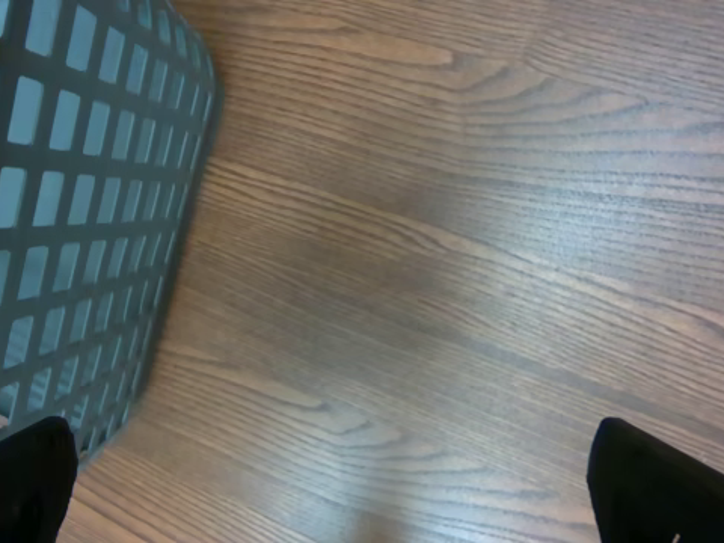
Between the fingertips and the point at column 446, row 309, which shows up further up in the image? the point at column 446, row 309
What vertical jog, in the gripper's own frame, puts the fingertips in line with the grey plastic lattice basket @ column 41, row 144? 3.1 centimeters up
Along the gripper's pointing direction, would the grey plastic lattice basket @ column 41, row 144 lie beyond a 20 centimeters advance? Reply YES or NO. NO
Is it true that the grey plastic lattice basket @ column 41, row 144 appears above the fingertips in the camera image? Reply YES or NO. YES
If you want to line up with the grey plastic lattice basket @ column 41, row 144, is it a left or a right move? left
